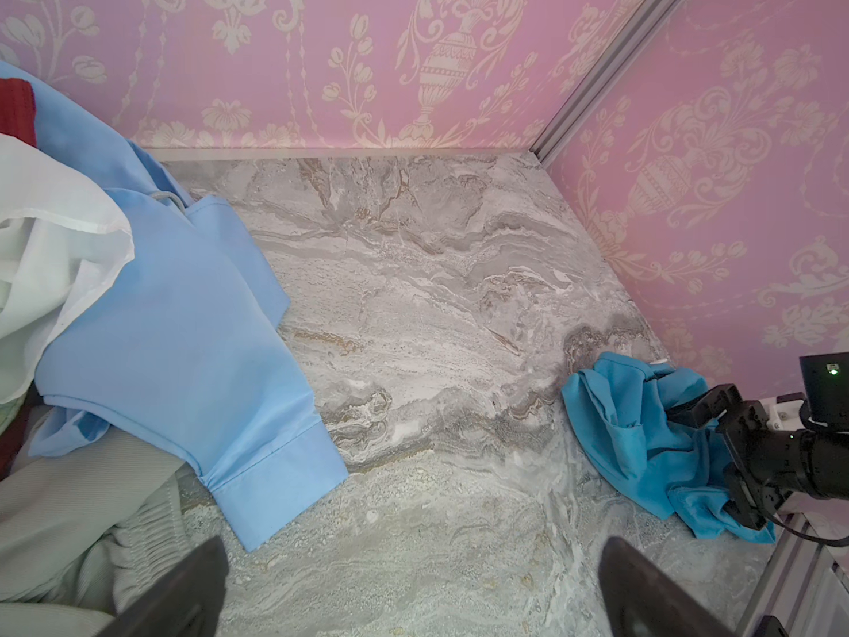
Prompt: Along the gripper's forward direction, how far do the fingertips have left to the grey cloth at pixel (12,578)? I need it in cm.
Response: 7.1 cm

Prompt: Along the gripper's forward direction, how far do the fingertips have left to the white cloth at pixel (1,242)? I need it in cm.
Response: 16.8 cm

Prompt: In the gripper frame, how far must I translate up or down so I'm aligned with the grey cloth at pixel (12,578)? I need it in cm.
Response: Down: 11.1 cm

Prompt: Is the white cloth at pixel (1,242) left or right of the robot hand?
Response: Left

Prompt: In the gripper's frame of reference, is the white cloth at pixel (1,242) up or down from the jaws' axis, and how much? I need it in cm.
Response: Up: 3.3 cm

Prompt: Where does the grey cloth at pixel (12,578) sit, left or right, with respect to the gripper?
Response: Left

